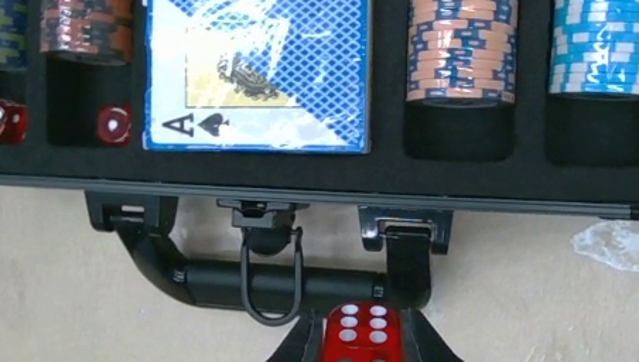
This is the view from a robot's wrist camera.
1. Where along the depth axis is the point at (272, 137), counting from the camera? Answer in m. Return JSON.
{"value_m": 0.235}
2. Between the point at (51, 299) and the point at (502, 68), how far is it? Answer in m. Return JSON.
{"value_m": 0.264}
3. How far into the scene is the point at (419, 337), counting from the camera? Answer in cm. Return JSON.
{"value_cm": 11.4}
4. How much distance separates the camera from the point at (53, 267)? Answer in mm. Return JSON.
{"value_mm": 339}
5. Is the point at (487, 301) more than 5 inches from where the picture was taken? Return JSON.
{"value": true}
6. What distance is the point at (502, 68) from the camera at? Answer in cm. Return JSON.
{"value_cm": 20.9}
